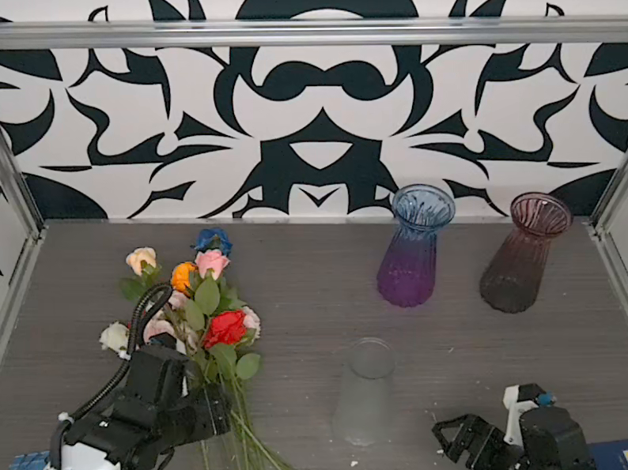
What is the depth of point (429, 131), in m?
1.135
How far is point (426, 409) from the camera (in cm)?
97.3
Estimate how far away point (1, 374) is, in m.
1.037
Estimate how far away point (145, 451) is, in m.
0.621
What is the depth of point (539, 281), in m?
1.060
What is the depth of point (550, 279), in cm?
105.5
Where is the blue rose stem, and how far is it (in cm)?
(209, 238), 110.8 cm
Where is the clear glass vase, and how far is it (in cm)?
(362, 416), 95.4 cm
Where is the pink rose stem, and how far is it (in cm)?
(209, 263), 104.1 cm
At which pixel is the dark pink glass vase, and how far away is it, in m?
(512, 279), 1.050 m
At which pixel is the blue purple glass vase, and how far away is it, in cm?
(408, 260), 110.5 cm
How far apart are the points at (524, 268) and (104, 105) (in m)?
0.797
